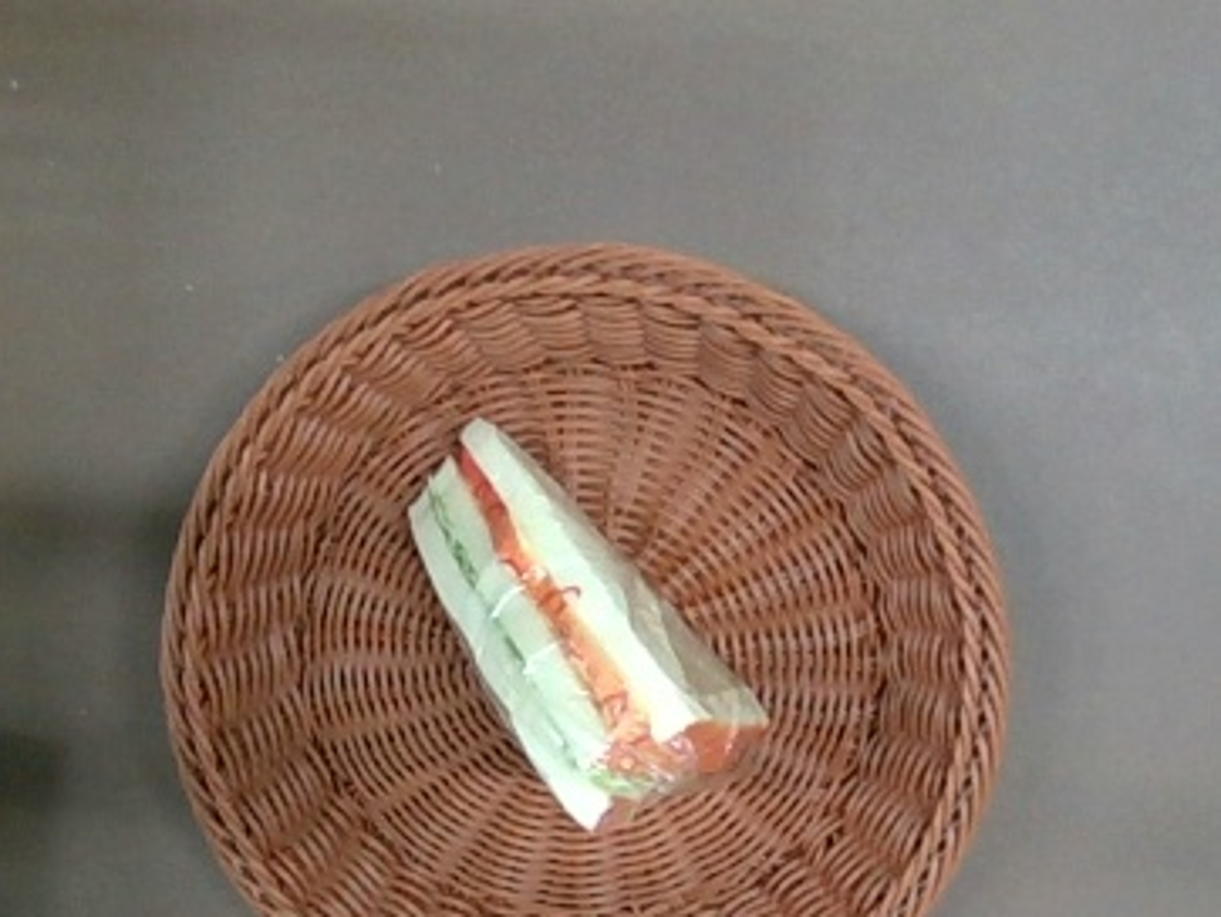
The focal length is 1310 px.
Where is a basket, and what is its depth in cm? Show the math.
Position in the image: (308, 827)
Edge pixels: (160, 659), (1006, 659)
Apparent span = 1006 - 160 = 846 px
Actual span ≈ 29.1 cm
Distance = focal length · actual span / apparent span = 1310 · 29.1 / 846 = 45.1 cm
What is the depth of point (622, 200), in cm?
47.1
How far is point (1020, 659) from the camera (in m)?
0.495
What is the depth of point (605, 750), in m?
0.378
